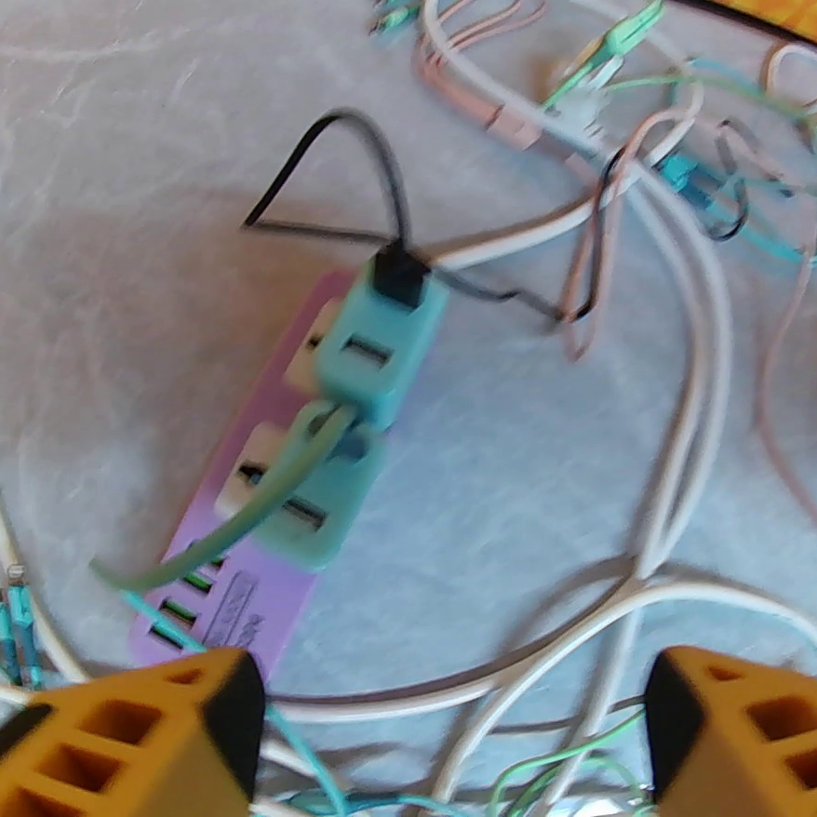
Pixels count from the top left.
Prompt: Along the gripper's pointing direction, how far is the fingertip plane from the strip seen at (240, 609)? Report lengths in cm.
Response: 8.7cm

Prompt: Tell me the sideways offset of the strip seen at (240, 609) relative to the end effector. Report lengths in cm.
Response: left by 6.4cm

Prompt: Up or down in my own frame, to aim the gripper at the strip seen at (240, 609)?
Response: down

